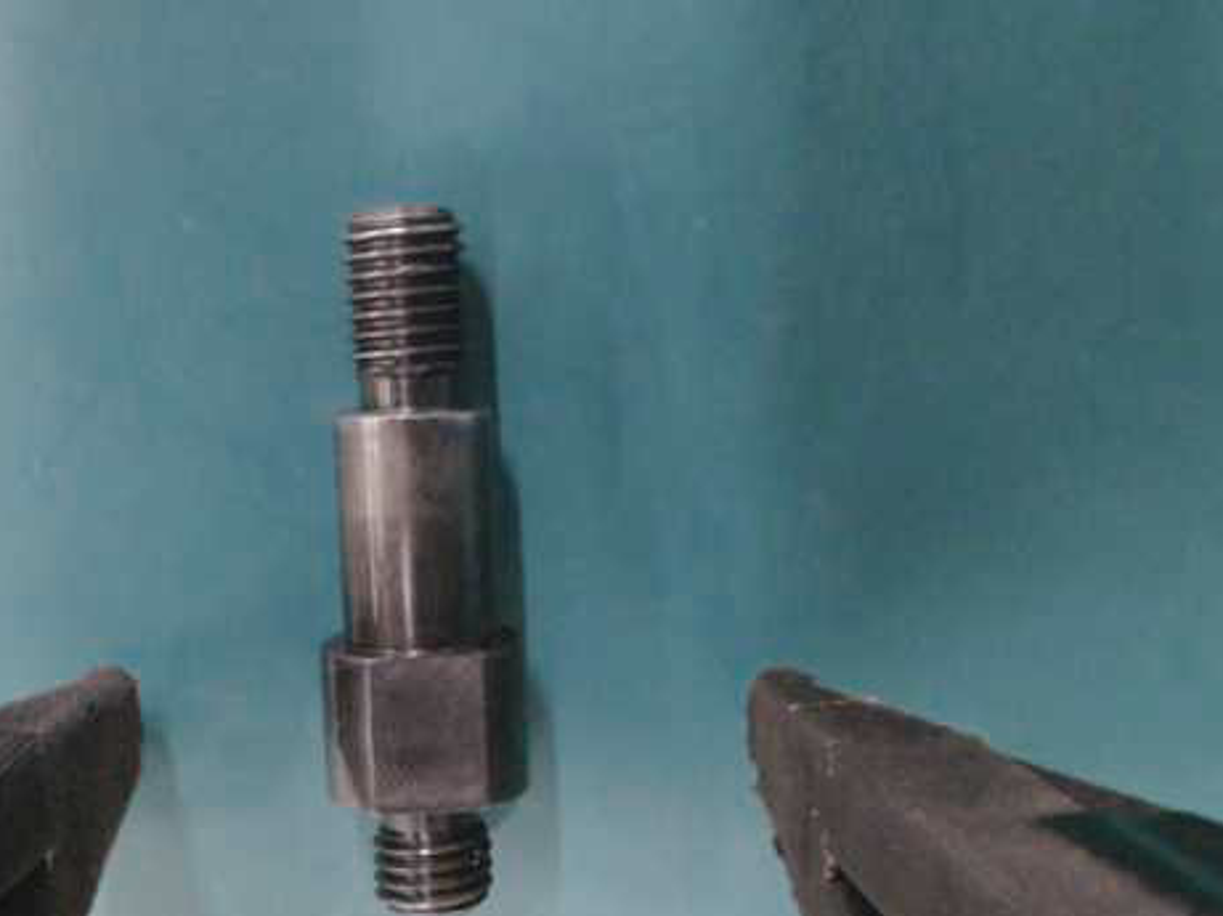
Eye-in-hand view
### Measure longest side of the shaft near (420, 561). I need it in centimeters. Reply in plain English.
I'd say 6.4cm.

